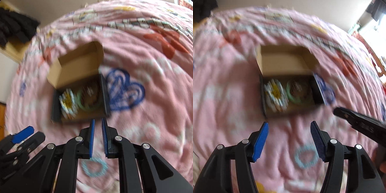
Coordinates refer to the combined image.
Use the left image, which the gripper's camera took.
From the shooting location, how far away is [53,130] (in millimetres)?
240

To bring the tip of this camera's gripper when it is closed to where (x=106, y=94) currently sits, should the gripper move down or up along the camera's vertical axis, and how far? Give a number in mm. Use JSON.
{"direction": "up", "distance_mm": 44}

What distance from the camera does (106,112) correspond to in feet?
0.54

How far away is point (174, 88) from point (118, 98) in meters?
0.14

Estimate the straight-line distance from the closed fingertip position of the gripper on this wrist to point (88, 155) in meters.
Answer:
0.07

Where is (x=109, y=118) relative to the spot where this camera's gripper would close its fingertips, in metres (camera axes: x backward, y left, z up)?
(-0.066, -0.027, -0.010)

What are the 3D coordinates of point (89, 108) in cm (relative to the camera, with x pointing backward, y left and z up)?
(-21.6, 1.6, -2.8)

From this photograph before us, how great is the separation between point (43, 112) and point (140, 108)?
11.29 inches

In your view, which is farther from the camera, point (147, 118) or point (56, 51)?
point (56, 51)

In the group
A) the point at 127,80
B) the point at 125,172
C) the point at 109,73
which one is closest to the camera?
the point at 125,172

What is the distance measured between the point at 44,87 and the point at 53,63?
0.336 ft

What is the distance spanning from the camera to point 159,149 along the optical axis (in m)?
0.13

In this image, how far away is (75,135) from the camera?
0.705 ft

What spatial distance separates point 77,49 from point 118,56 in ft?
0.44

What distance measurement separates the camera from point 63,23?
49.8 cm

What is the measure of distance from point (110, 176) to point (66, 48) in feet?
1.51

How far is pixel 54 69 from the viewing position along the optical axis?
0.892 feet

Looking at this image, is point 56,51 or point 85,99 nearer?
point 85,99

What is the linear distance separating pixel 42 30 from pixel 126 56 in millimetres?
1039

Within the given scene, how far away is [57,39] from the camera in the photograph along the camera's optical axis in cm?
40.4

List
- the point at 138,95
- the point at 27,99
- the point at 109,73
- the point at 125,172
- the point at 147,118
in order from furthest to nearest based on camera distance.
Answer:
the point at 27,99 → the point at 109,73 → the point at 138,95 → the point at 147,118 → the point at 125,172

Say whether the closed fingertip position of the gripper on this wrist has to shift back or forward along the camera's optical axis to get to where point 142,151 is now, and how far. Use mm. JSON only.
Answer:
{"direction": "back", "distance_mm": 67}

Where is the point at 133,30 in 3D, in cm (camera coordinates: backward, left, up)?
(-23.3, -12.7, 22.6)

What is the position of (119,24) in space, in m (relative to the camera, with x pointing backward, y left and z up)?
(-0.265, -0.090, 0.278)

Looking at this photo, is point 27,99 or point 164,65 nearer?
point 164,65

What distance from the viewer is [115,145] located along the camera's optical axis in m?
0.07

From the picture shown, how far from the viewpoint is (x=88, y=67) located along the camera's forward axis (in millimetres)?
237
